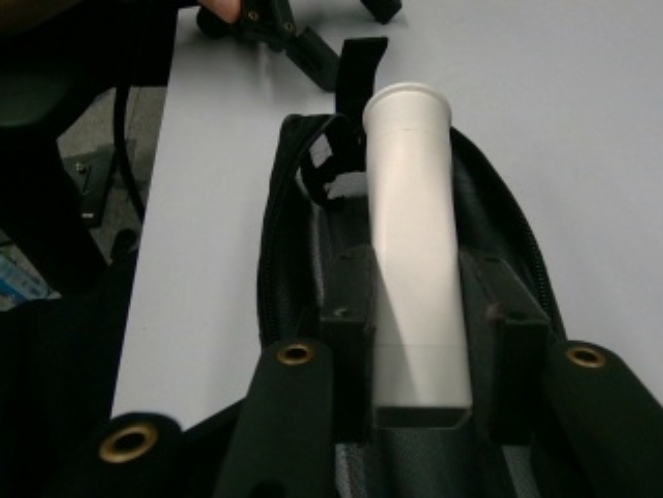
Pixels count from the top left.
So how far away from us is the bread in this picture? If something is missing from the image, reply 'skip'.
skip
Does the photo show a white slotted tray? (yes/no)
No.
